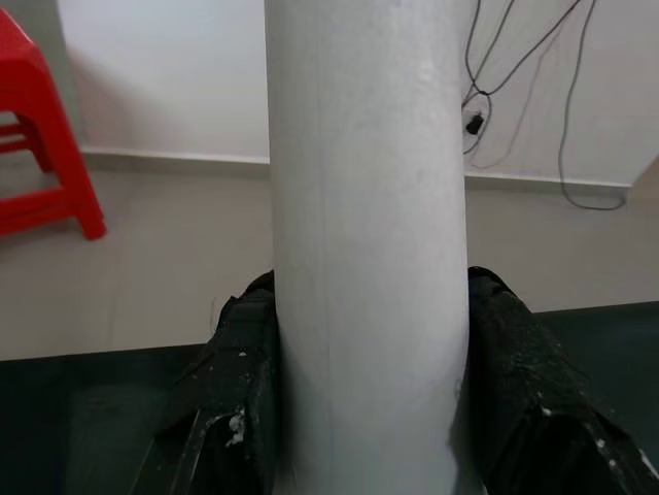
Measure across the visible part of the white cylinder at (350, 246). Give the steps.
Real span ≈ 3.3 cm
Endpoints: (274, 249), (465, 244)
Span in the image = sqrt((465 - 274)^2 + (249 - 244)^2) = 191 px
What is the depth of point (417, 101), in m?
0.07
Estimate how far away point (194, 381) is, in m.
0.06
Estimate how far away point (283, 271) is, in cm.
7.2
